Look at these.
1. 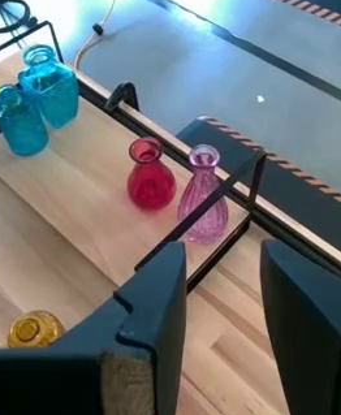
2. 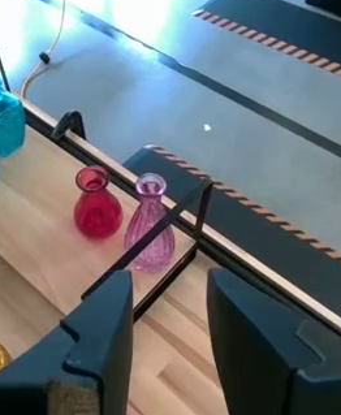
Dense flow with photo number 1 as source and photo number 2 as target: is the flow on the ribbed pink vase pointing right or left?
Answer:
left
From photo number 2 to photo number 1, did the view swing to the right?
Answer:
no
